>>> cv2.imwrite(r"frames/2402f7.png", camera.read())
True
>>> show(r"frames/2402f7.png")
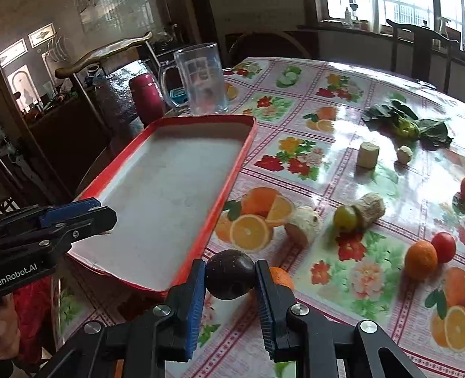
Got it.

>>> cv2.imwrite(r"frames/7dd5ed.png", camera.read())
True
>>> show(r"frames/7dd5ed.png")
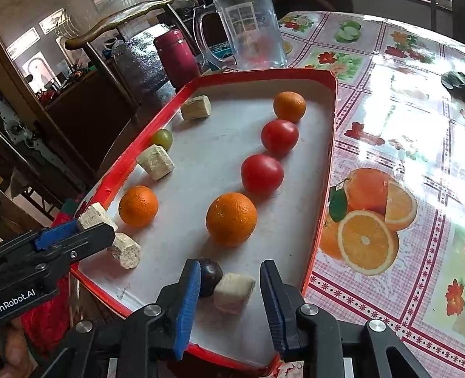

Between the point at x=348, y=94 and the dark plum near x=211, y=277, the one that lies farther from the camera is the point at x=348, y=94.
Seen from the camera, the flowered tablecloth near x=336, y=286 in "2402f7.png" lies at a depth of 17.9cm.
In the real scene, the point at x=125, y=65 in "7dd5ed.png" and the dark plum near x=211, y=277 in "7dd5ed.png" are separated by 71.7cm, point to point.
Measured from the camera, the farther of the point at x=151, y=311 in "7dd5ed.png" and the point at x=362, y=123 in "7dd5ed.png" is the point at x=362, y=123 in "7dd5ed.png".
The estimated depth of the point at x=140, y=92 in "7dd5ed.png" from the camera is 67.1cm.
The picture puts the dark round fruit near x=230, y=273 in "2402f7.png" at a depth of 11.4cm.
